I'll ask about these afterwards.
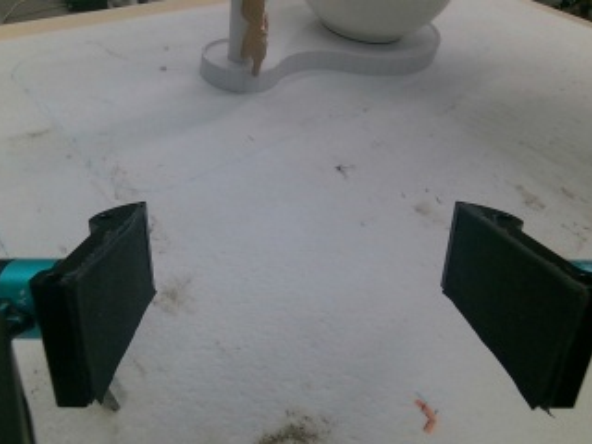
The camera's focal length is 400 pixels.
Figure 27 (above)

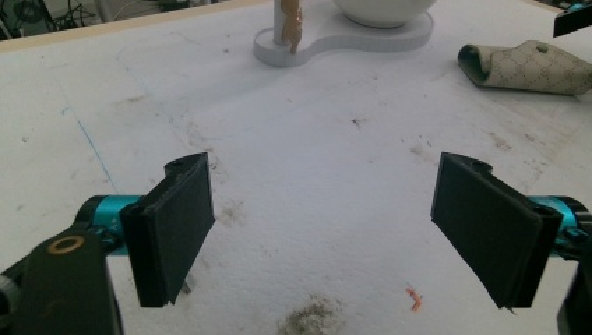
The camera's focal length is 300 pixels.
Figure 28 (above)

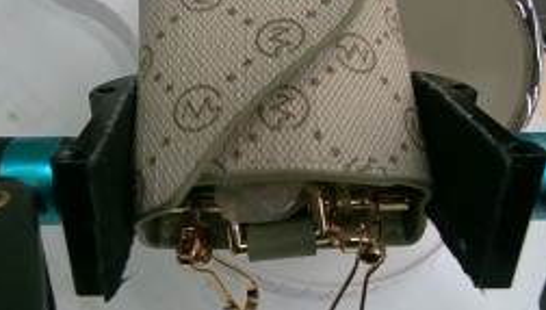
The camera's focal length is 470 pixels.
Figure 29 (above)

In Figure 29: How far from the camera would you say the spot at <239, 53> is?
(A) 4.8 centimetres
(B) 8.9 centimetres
B

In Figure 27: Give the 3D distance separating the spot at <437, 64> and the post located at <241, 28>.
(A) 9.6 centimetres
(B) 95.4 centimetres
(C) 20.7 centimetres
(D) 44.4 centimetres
C

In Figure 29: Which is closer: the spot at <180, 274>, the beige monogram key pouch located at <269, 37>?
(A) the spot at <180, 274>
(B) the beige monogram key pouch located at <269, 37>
B

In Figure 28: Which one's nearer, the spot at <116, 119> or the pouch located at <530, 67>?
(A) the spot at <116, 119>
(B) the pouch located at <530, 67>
A

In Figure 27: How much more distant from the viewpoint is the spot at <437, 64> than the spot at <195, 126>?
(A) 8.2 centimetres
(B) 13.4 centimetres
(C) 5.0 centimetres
B

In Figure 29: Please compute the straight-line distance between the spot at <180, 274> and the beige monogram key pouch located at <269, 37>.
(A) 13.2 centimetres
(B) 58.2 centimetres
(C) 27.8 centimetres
A

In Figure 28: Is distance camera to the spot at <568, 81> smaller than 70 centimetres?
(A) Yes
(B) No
A

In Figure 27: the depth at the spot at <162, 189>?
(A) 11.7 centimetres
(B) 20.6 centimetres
B

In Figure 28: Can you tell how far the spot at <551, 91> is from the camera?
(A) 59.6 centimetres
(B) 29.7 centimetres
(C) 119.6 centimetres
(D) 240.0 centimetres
B

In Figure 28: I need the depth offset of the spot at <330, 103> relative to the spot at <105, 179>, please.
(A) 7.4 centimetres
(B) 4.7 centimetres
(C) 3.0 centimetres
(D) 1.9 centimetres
A

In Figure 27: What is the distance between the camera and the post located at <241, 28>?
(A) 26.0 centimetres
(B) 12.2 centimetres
A

